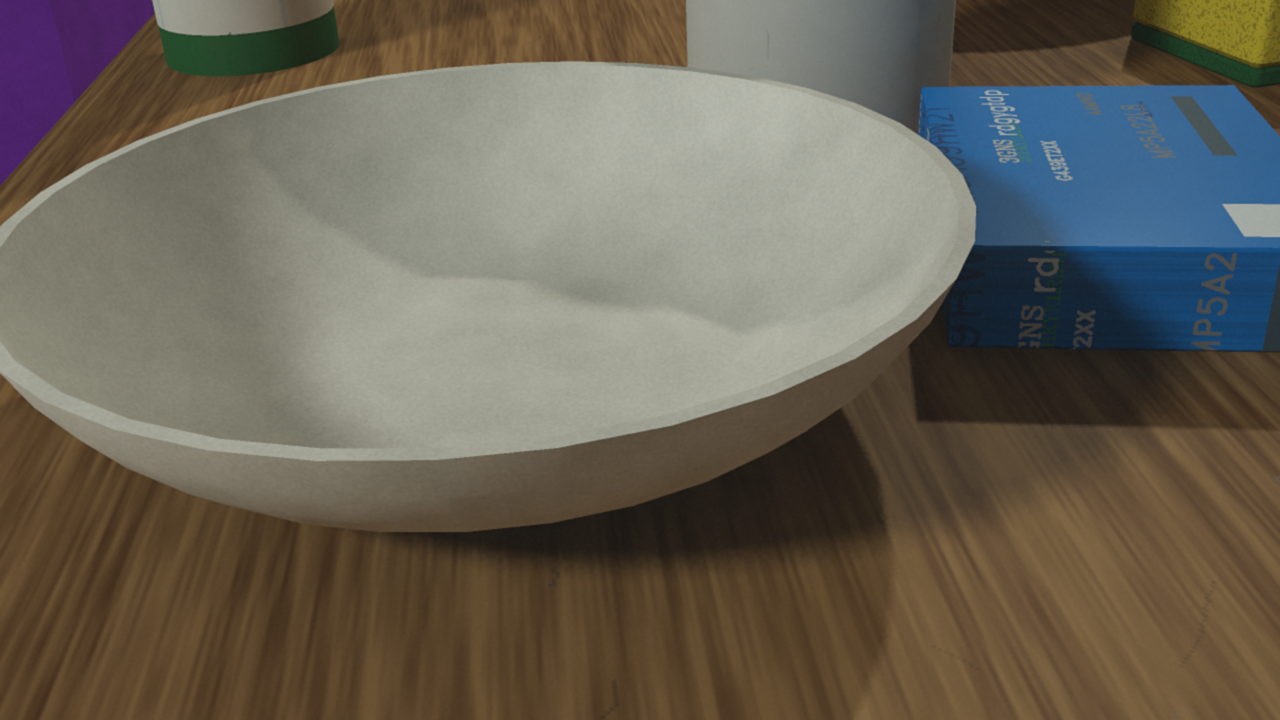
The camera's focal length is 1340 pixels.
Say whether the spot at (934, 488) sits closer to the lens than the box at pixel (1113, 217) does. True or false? True.
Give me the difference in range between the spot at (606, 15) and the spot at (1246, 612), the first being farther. 33.3 centimeters.
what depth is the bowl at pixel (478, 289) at 30.9 centimeters.
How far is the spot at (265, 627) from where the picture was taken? 21.2 centimeters.
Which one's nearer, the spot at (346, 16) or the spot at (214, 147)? The spot at (214, 147).
